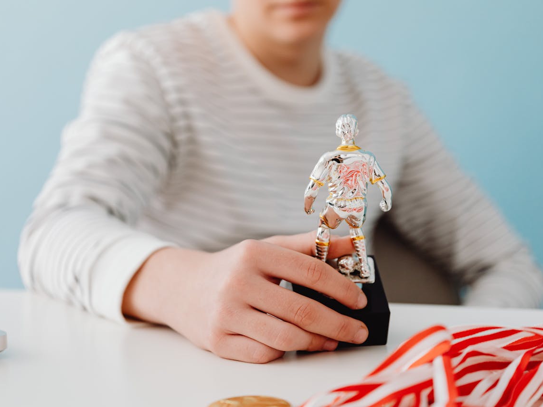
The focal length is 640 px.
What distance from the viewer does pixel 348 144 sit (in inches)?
18.7

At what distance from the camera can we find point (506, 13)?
1.61 meters

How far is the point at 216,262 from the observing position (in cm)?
52

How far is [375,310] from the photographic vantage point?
49 cm

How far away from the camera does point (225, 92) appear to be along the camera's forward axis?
100 cm

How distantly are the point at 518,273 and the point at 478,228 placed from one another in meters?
0.11

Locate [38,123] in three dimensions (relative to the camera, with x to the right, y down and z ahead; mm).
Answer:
(-669, -230, 1827)

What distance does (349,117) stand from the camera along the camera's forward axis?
0.47m

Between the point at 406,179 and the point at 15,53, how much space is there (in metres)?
1.23

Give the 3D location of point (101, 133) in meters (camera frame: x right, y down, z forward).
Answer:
(-0.23, -0.09, 0.86)

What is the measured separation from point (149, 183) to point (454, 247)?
56cm

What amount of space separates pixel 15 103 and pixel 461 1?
125 centimetres

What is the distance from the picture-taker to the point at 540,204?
5.37 ft

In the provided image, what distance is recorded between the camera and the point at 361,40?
1.68m

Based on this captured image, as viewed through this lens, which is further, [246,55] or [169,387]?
[246,55]

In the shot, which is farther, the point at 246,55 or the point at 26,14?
the point at 26,14

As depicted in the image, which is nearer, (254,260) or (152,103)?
(254,260)

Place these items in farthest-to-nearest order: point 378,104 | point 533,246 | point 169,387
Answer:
point 533,246 → point 378,104 → point 169,387

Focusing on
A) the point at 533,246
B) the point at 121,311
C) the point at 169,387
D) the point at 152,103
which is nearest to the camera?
the point at 169,387

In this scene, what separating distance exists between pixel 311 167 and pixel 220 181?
0.16 metres

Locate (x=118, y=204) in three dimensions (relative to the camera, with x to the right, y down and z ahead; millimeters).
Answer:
(-195, 2, 810)

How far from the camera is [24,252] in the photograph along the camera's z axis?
74cm

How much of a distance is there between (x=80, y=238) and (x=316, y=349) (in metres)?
0.30
